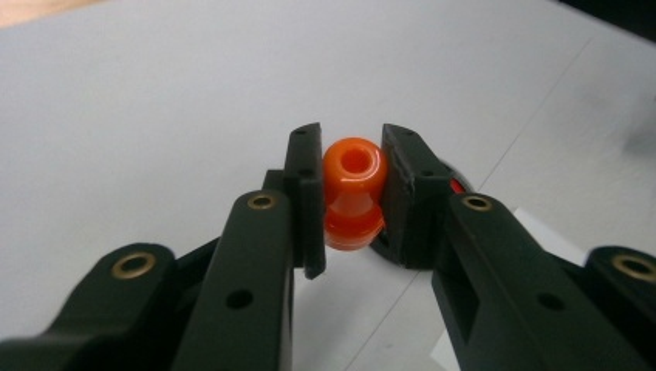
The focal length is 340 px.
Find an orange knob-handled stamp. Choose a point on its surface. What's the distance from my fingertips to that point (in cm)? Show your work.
Where the fingertips would meet: pixel (342, 171), depth ≈ 10.8 cm
Orange knob-handled stamp: pixel (353, 158), depth ≈ 10.4 cm
Ahead = object depth − fingertip depth = 10.4 − 10.8 = -0.4 cm
Right of the fingertips ≈ 0.3 cm
Down from the fingertips ≈ -0.4 cm
Total distance = √(ahead² + right² + down²) = √((-0.4)² + 0.3² + (-0.4)²) = 0.6 cm
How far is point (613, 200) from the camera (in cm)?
21.5
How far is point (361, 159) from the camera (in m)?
0.10
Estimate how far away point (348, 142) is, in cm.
10.4
